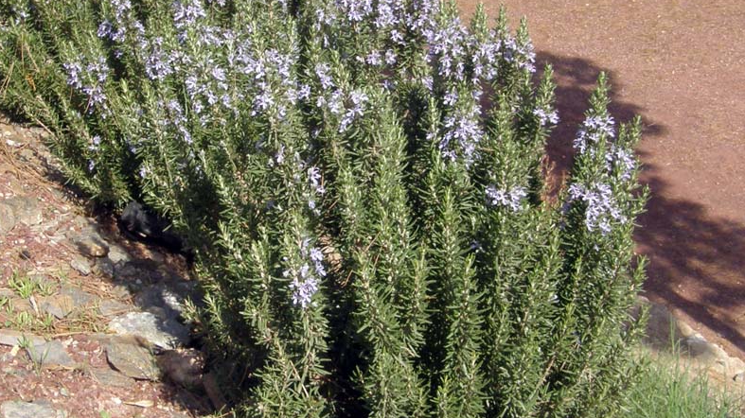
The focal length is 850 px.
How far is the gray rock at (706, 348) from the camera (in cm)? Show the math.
Edges: (684, 338), (722, 361)
True size ≈ 27.9 cm
Size in the image = sqrt((722 - 684)^2 + (361 - 338)^2) = 44 px
Depth = focal length * true size / size in the image = 850 * 27.9 / 44 = 539.0 cm
